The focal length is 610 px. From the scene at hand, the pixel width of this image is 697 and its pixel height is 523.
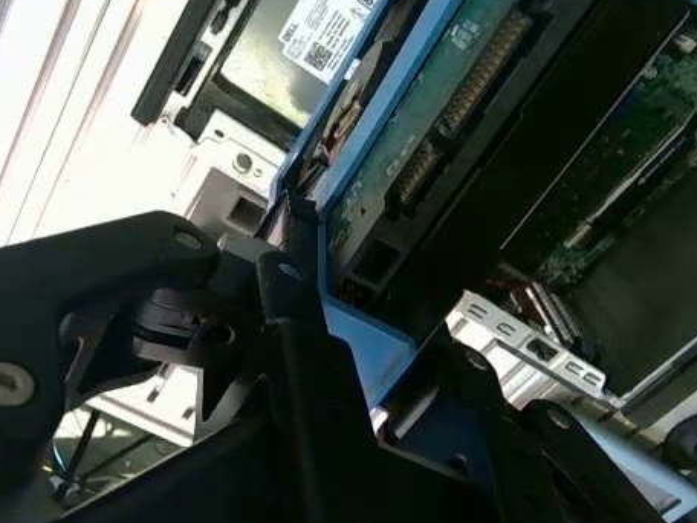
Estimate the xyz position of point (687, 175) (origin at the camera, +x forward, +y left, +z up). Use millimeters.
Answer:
(476, -256, 65)

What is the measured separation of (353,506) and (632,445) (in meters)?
0.635

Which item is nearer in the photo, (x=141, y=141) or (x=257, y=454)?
(x=257, y=454)

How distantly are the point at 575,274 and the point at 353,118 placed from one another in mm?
388

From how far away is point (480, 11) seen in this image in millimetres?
125

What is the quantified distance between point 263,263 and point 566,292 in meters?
0.451

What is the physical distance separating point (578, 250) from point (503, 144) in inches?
16.47

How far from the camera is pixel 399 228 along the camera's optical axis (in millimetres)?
127

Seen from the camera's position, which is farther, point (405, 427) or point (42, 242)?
point (405, 427)

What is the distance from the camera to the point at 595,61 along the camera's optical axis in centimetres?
11.1

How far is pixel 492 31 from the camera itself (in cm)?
11.5

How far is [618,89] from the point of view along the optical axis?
0.370 feet

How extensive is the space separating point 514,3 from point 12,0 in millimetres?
425

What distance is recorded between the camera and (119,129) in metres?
0.464

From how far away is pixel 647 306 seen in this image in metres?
0.440

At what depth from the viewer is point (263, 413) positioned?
85mm

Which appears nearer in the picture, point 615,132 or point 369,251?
point 369,251

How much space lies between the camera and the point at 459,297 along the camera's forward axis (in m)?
0.131

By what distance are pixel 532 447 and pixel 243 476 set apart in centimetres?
5.0

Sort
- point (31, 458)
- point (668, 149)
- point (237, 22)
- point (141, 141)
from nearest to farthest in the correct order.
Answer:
point (31, 458), point (237, 22), point (668, 149), point (141, 141)

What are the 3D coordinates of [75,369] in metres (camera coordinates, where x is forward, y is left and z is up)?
(0.091, 0.042, -0.017)

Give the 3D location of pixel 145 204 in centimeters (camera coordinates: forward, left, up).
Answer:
(49.4, 16.7, 4.7)

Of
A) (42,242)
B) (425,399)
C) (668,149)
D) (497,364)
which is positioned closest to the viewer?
(42,242)
